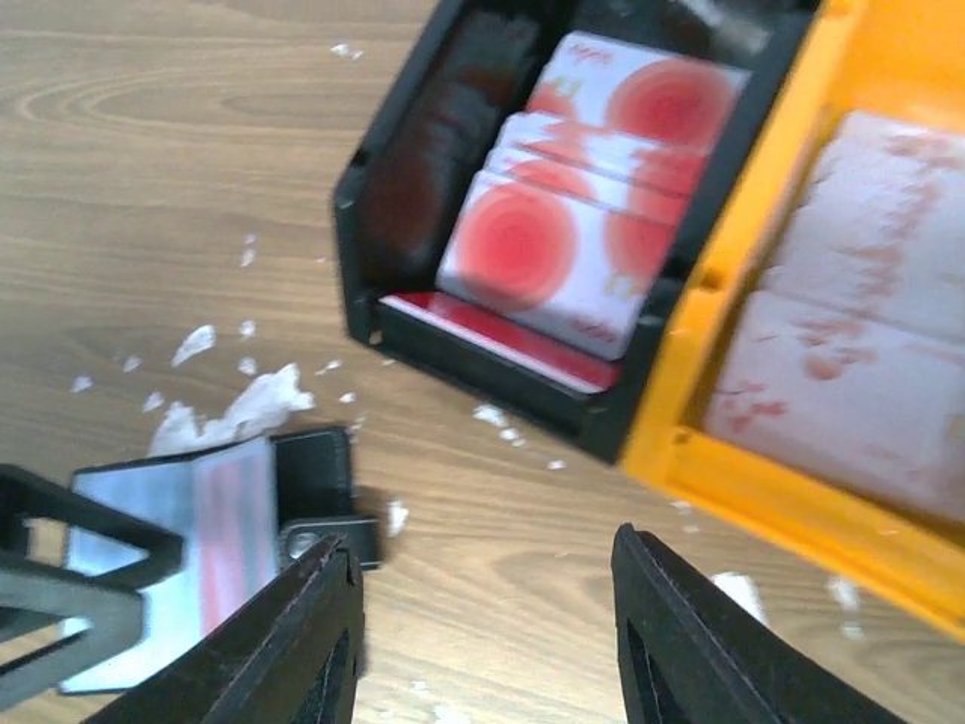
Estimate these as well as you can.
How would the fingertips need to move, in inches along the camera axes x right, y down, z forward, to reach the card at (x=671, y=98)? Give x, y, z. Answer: (3.0, -5.6, 5.8)
